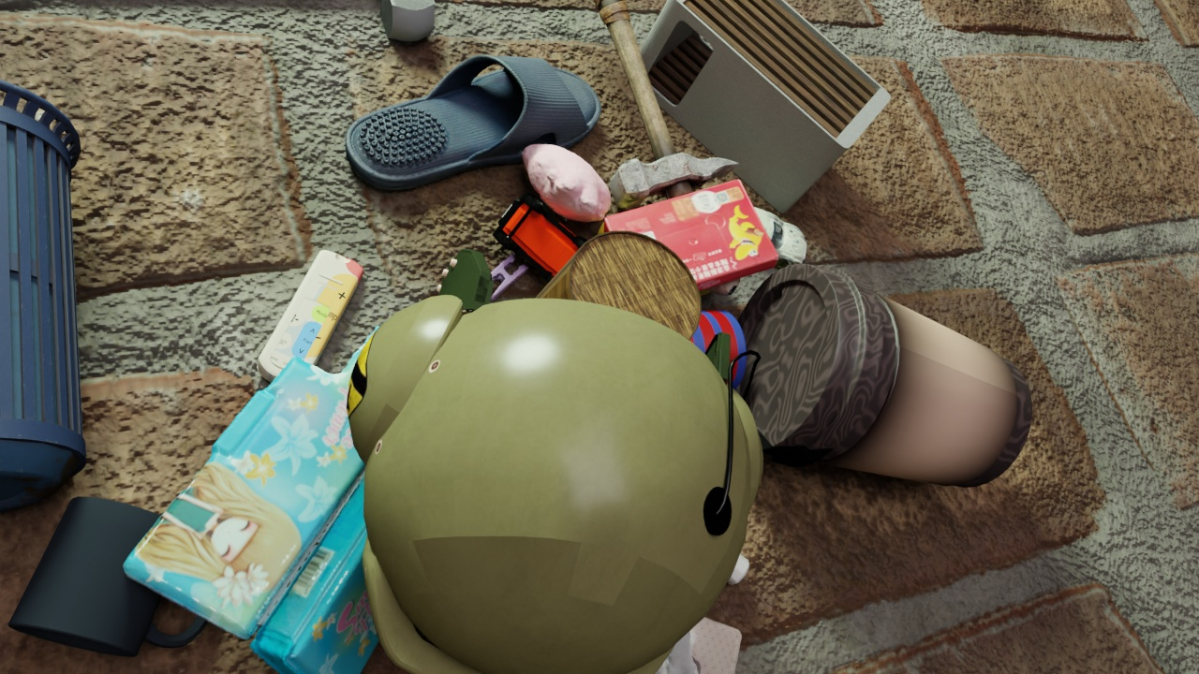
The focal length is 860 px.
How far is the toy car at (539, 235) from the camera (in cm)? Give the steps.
Opposite edges: (505, 211), (567, 262)
Real size ≈ 7.1 cm
Apparent size = √((567 − 505)² + (262 − 211)²) = 80 px
Distance from the camera = focal length × real size / apparent size = 860 × 7.1 / 80 = 76.3 cm
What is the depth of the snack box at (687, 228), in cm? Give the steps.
Opposite edges: (605, 230), (745, 189)
Real size ≈ 12.9 cm
Apparent size = √((745 − 605)² + (230 − 189)²) = 146 px
Distance from the camera = focal length × real size / apparent size = 860 × 12.9 / 146 = 76.0 cm
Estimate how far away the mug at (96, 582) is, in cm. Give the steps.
Opposite edges: (8, 623), (205, 623)
Real size ≈ 12.2 cm
Apparent size = 205 − 8 = 197 px
Distance from the camera = focal length × real size / apparent size = 860 × 12.2 / 197 = 53.3 cm
